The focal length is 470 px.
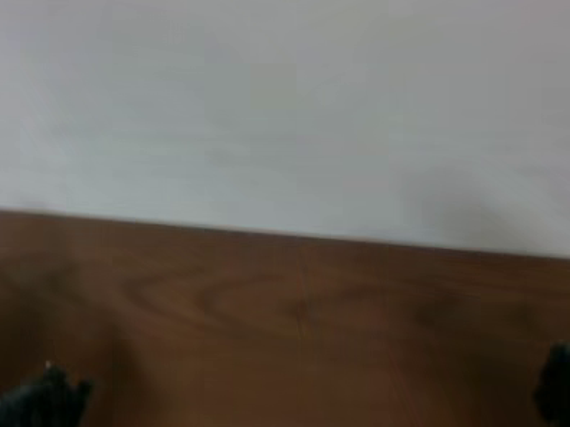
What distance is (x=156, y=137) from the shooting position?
0.513 metres

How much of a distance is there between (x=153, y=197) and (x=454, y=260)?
0.366 m

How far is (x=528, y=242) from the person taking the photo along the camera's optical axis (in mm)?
492

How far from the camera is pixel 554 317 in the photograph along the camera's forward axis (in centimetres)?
44.9

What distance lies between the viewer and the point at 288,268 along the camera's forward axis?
538 millimetres

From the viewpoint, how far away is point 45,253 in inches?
24.13

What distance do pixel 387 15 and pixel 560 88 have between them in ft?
0.496

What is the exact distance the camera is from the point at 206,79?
1.466 feet

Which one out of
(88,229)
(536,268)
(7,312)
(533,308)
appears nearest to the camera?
(533,308)

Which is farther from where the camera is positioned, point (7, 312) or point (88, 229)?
point (88, 229)

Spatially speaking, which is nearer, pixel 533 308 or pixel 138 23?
pixel 138 23

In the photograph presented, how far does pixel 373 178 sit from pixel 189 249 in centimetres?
24.6

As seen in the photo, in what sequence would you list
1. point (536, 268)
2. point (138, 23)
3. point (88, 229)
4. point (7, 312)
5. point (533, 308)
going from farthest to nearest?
point (88, 229)
point (7, 312)
point (536, 268)
point (533, 308)
point (138, 23)

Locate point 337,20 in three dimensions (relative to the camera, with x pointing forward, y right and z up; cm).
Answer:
(37.8, 4.2, 15.4)

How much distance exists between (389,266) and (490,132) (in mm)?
181

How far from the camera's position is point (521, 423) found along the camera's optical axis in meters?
0.383

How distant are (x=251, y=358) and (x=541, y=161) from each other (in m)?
0.332

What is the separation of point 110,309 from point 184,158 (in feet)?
0.629

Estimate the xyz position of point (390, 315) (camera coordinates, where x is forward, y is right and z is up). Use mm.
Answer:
(476, 109, -105)

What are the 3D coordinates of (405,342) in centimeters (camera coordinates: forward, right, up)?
(45.1, 11.8, -12.7)

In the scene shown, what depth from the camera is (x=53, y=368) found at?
484mm

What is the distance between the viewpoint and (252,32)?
1.318 ft

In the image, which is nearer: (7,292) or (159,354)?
(159,354)
